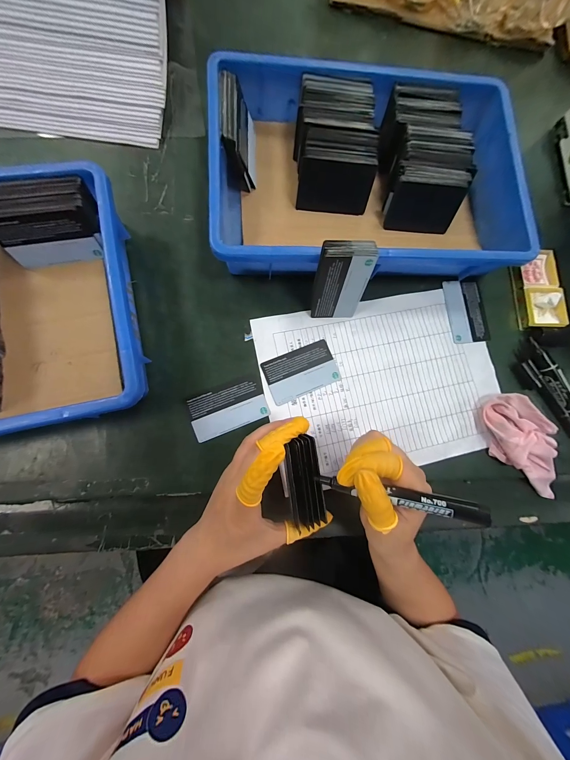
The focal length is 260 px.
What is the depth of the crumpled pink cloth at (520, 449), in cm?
31.7
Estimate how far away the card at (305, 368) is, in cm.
31.1
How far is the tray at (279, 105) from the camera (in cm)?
32.1
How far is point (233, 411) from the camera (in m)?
0.293
